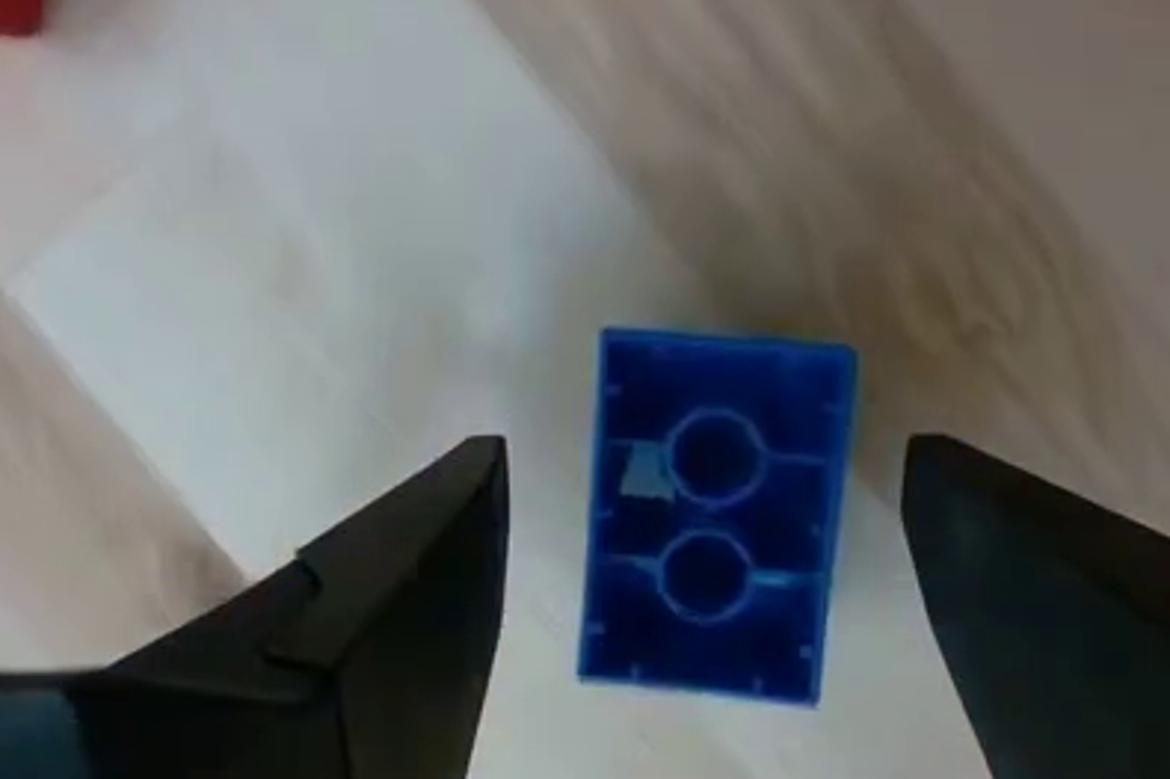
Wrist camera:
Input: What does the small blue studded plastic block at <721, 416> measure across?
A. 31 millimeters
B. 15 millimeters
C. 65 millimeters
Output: A. 31 millimeters
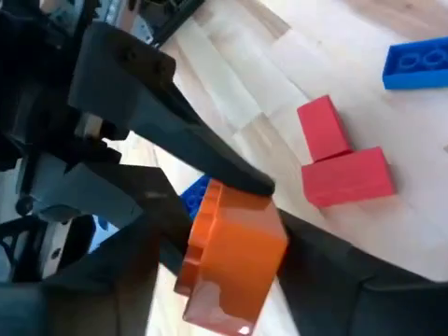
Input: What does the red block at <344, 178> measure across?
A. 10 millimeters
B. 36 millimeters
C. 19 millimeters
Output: B. 36 millimeters
